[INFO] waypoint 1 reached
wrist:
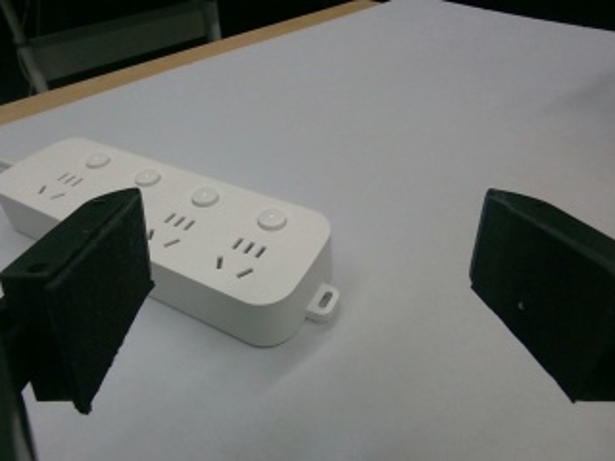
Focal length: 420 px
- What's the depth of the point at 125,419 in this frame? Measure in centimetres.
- Roughly 16.4 centimeters from the viewpoint.
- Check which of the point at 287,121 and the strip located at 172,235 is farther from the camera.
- The point at 287,121 is further.
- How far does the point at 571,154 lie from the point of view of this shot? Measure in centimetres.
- Somewhere near 31.7 centimeters.
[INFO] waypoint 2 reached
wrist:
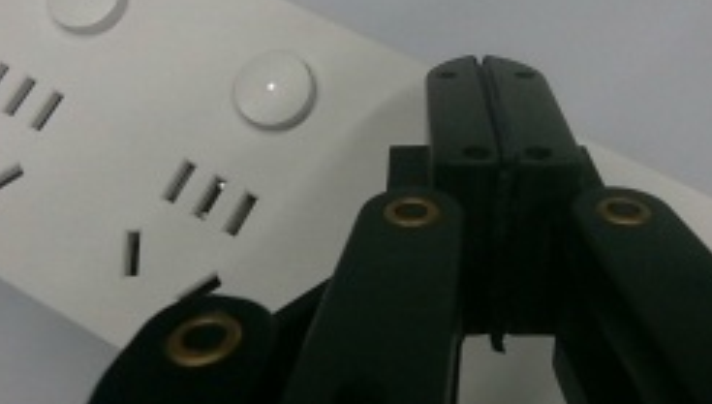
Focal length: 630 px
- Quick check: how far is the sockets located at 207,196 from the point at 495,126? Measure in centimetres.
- roughly 5.5 centimeters
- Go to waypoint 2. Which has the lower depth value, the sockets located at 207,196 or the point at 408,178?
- The point at 408,178, I think.
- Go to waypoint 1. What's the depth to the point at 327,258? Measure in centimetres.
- Somewhere near 20.9 centimeters.
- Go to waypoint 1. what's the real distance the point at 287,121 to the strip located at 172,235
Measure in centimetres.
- Around 18.6 centimeters.
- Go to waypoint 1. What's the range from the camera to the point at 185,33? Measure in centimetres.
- Approximately 193.9 centimeters.
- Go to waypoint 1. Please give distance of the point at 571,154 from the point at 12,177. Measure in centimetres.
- About 38.1 centimeters, straight-line.
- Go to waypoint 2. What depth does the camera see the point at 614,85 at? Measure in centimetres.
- 13.8 centimeters or so.
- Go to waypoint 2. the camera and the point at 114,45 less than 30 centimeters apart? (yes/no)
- yes
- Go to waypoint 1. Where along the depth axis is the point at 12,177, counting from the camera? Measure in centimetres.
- Looks like 24.1 centimeters.
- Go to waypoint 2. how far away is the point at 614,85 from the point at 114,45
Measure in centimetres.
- approx 10.6 centimeters
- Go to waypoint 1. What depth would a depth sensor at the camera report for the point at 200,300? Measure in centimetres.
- That's 19.0 centimeters.
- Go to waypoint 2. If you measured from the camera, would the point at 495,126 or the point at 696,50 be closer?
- Looks like the point at 495,126.
